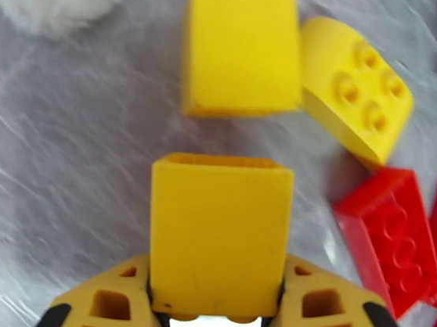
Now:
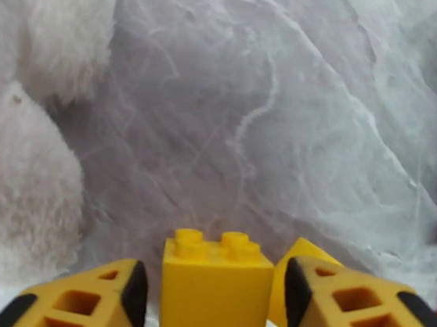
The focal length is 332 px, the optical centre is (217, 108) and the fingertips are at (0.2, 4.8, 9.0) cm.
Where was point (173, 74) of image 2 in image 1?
out of view
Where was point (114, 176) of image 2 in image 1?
out of view
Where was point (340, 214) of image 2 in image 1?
[354, 11]
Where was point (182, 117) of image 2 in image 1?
out of view
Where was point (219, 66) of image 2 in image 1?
out of view
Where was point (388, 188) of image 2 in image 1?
[391, 4]
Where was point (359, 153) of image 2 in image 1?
out of view
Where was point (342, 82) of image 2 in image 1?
out of view
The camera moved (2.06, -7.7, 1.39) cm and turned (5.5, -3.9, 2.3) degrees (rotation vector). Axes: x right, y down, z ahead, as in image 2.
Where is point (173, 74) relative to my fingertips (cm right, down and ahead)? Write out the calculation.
Same point in image 1: out of view, so can't triangulate
Depth by eye ≈ 12.3 cm
Right of the camera = (x - centre x) * depth / focal length = (173 - 217) * 12.3 / 332 = -1.6 cm
Down from the camera = (y - centre y) * depth / focal length = (74 - 108) * 12.3 / 332 = -1.3 cm
Offset = (right, down, depth) - fingertips = (-1.6, -1.3, 12.3) - (0.2, 4.8, 9.0) = (-1.8, -6.1, 3.3) cm
Is that point where the fingertips would close? no
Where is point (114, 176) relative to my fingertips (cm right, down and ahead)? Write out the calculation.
Same point in image 1: out of view, so can't triangulate
Depth by eye ≈ 11.4 cm
Right of the camera ≈ -3.7 cm
Down from the camera ≈ 2.4 cm
Offset = (right, down, depth) - fingertips = (-3.7, 2.4, 11.4) - (0.2, 4.8, 9.0) = (-3.9, -2.4, 2.4) cm
Is that point where the fingertips would close? no
